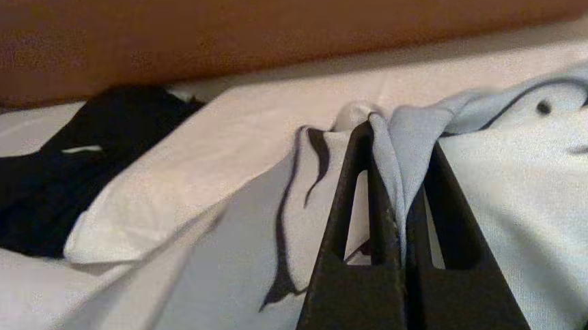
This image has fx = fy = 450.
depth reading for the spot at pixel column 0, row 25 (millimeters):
1134
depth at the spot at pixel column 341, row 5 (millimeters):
747
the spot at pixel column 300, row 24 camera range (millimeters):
805
